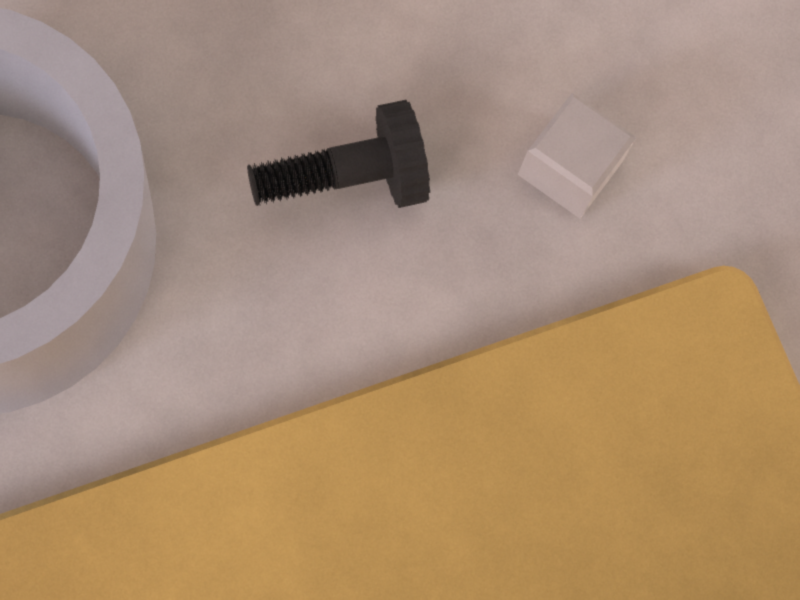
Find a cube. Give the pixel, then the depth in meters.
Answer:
(576, 155), 0.457 meters

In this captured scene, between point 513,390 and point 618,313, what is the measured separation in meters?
0.037

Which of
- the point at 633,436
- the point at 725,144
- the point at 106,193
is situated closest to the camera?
the point at 106,193

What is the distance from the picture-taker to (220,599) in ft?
1.398

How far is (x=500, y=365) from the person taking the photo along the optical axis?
1.473 ft

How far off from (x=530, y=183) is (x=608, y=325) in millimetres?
49

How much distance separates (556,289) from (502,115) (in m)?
0.054

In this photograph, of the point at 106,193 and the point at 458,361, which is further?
the point at 458,361

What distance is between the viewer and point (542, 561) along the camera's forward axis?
0.435 m

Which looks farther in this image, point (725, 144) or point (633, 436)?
point (725, 144)

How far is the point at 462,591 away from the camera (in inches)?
16.99

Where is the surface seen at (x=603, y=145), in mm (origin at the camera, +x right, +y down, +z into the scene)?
(56, -42, 458)

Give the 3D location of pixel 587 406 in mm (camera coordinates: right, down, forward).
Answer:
(50, 28, 448)

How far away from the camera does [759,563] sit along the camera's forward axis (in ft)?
1.442

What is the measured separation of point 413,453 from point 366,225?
6.9 centimetres

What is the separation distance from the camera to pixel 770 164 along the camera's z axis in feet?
1.589

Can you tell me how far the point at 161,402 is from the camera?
45.1cm

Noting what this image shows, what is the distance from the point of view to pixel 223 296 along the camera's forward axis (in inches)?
18.14
